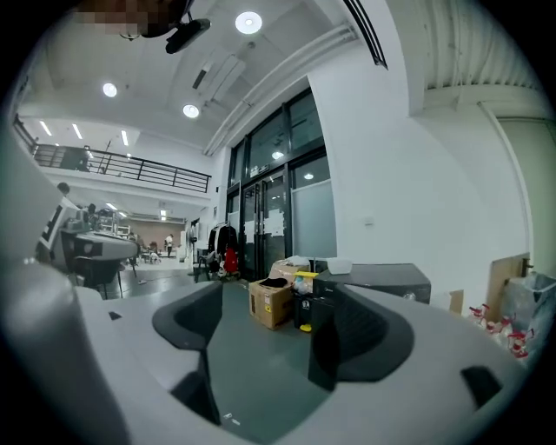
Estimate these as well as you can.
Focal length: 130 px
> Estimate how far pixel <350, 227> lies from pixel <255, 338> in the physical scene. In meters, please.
1.58
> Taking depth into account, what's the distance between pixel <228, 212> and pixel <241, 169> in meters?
1.38
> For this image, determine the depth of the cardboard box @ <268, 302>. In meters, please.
1.29
